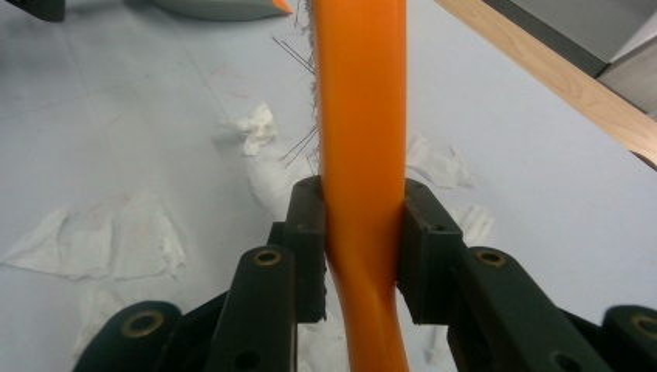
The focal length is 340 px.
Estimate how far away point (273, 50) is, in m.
0.335
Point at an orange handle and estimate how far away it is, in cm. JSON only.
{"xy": [358, 25], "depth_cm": 7.7}
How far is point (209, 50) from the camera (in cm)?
32.8
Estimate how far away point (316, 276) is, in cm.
7.7
